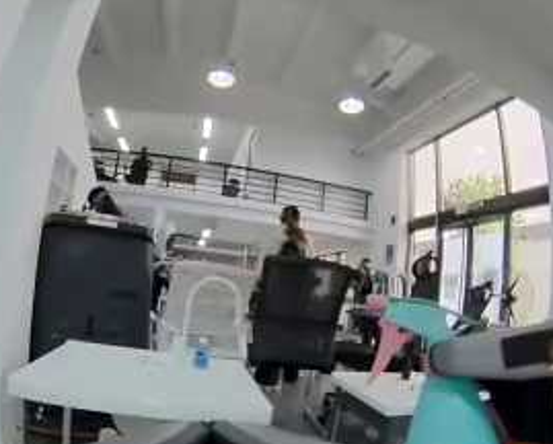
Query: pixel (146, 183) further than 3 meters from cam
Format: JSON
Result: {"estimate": true}
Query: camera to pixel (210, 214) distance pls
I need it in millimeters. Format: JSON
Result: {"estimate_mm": 6425}
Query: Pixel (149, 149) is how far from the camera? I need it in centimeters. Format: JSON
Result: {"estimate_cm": 654.8}
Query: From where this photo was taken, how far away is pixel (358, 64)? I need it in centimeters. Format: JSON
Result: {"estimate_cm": 571.6}
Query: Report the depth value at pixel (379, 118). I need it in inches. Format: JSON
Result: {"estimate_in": 273.6}
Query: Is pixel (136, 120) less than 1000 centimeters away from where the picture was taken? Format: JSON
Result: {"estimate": true}
